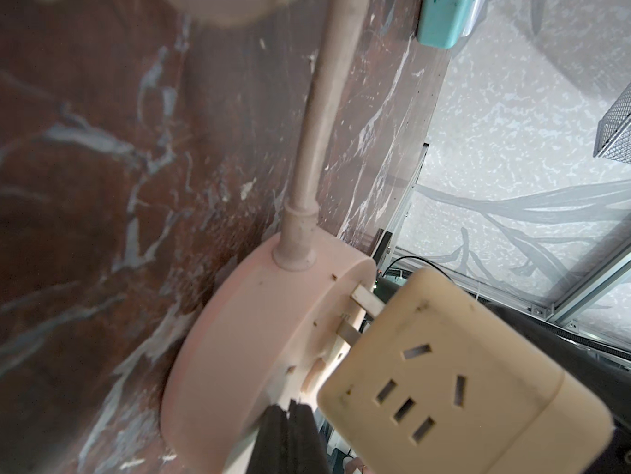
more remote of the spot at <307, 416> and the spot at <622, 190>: spot at <622, 190>
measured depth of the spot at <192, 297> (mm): 88
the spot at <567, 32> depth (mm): 445
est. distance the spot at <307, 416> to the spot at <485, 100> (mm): 588
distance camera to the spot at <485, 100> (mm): 538
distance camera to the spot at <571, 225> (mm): 602
